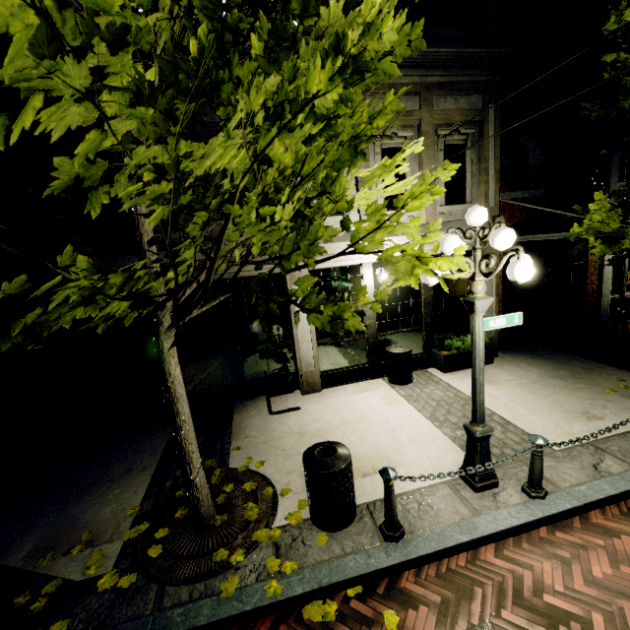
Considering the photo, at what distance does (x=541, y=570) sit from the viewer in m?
3.32

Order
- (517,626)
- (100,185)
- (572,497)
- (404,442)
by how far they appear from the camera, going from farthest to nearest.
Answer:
(404,442)
(572,497)
(517,626)
(100,185)

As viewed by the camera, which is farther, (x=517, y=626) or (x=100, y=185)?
(x=517, y=626)

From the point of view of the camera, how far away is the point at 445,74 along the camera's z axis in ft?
22.9

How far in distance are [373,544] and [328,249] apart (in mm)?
5307

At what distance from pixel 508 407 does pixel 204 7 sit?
23.5 feet

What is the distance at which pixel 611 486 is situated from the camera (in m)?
4.07

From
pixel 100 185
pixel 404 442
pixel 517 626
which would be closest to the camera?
pixel 100 185

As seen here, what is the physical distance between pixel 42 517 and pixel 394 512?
16.7 ft

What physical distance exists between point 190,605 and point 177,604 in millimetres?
150

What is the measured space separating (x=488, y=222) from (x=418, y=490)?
6.38m

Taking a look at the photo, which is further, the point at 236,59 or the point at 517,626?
the point at 517,626

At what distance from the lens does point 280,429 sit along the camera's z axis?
20.6 ft

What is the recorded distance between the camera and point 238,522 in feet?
13.6

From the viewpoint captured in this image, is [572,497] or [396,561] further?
[572,497]

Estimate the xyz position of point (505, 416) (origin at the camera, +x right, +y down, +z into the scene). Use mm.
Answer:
(3545, 1896, 5863)

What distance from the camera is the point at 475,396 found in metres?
4.11

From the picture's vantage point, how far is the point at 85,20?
34.4 inches

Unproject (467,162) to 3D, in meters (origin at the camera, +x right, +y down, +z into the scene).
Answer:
(3.70, -3.70, 7.67)

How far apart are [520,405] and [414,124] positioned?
6.49m

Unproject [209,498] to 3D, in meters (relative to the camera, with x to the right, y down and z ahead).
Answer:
(-1.43, 2.48, 4.25)

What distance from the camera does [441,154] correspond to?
24.6 ft

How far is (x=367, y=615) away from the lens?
3090mm
